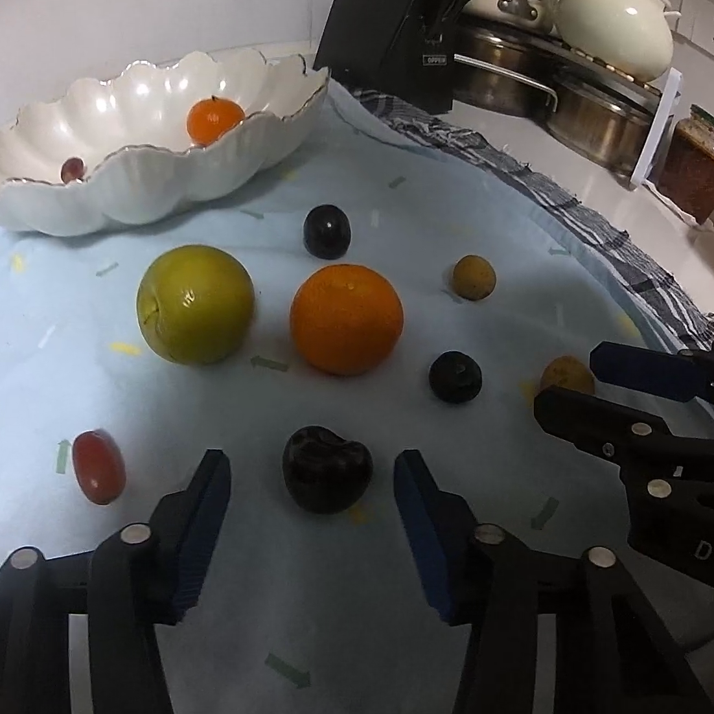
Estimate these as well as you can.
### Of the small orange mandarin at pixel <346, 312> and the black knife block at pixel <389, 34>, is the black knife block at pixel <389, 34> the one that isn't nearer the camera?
yes

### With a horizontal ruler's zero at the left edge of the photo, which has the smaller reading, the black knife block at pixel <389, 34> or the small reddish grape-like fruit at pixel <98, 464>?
the small reddish grape-like fruit

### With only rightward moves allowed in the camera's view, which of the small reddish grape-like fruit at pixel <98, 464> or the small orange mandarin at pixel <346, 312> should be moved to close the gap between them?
the small reddish grape-like fruit

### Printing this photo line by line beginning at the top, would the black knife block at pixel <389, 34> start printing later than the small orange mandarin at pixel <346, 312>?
no

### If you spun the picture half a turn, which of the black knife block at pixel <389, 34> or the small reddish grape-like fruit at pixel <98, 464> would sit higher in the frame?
the small reddish grape-like fruit

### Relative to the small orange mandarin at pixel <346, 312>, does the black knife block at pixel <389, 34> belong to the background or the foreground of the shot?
the background

